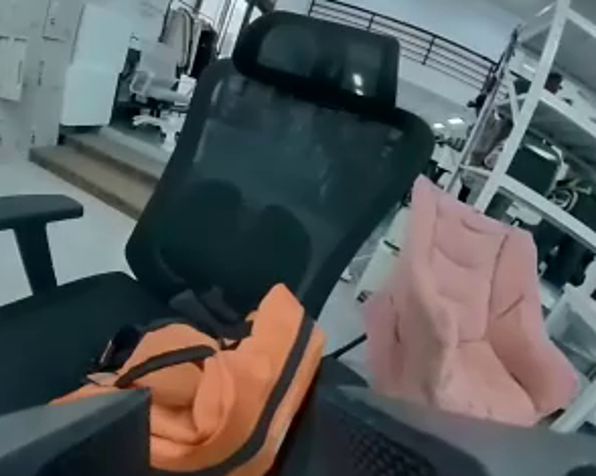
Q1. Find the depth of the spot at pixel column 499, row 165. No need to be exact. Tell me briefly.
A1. It's roughly 1273 millimeters from the lens.

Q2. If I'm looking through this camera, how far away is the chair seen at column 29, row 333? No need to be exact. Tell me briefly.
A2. It's roughly 360 millimeters from the lens.

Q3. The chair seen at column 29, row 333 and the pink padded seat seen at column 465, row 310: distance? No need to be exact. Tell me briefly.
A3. Roughly 1347 millimeters in a straight line.

